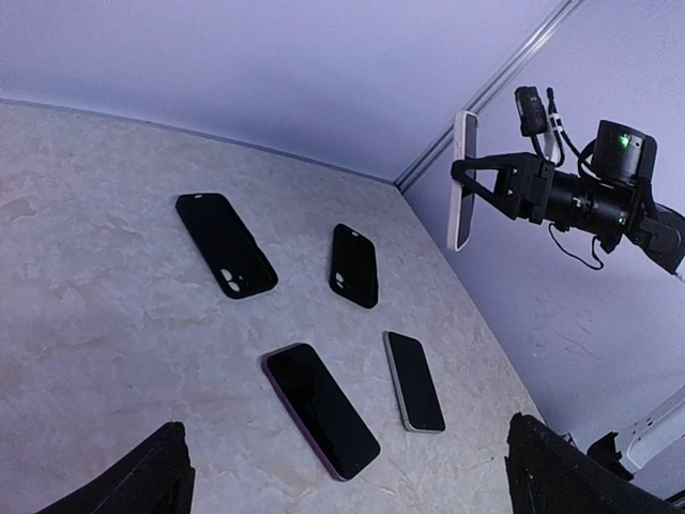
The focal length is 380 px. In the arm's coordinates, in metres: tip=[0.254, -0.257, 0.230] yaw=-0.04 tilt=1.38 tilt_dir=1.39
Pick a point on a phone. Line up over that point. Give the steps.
Phone: pixel (317, 404)
Spot straight below the gripper: below the image
Offset right in the image ≈ 0.120 m
Offset up in the image ≈ 0.144 m
Image right, in the arm's axes = (cos(yaw), sin(yaw)) = (cos(-0.04), sin(-0.04)) = (0.999, -0.040)
Image up, in the arm's axes = (-sin(yaw), cos(yaw)) = (0.040, 0.999)
Move = offset right × image right + offset up × image up = 0.120 × (0.999, -0.040) + 0.144 × (0.040, 0.999) = (0.126, 0.139) m
Goal = tip + move = (0.254, -0.257) + (0.126, 0.139) = (0.380, -0.118) m
Distance to move = √(0.126² + 0.139²) = 0.188 m
Lined up before moving (within 0.02 m)? 0.188 ≥ 0.02, so no
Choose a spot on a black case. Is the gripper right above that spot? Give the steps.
Black case: pixel (227, 245)
Spot straight below the gripper: below the image
Offset right in the image ≈ -0.014 m
Offset up in the image ≈ 0.302 m
Image right, in the arm's axes = (cos(yaw), sin(yaw)) = (cos(-0.04), sin(-0.04)) = (0.999, -0.040)
Image up, in the arm's axes = (-sin(yaw), cos(yaw)) = (0.040, 0.999)
Move = offset right × image right + offset up × image up = -0.014 × (0.999, -0.040) + 0.302 × (0.040, 0.999) = (-0.002, 0.302) m
Goal = tip + move = (0.254, -0.257) + (-0.002, 0.302) = (0.252, 0.045) m
Distance to move = √((-0.002)² + 0.302²) = 0.302 m
Lined up (within 0.02 m)? 0.302 ≥ 0.02, so no
